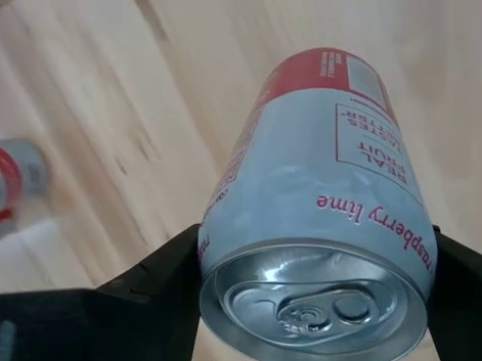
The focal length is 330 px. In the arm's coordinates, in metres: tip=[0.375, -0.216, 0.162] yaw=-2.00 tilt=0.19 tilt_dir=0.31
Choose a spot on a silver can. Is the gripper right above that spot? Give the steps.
Silver can: pixel (316, 246)
Where the gripper would land: (314, 242)
Gap right in the picture ≈ 0.001 m
Gap up in the picture ≈ 0.015 m
Picture right, in the arm's axes = (cos(yaw), sin(yaw)) = (cos(-2.00), sin(-2.00)) = (-0.416, -0.909)
Picture up, in the arm's axes = (-sin(yaw), cos(yaw)) = (0.909, -0.416)
Move = gap right · picture right + gap up · picture up = 0.001 · (-0.416, -0.909) + 0.015 · (0.909, -0.416) = (0.013, -0.007) m
Target = tip + move = (0.375, -0.216) + (0.013, -0.007) = (0.388, -0.223) m
Length of the move = √(0.013² + (-0.007)²) = 0.015 m
Lined up (within 0.02 m)? 0.015 < 0.02, so yes
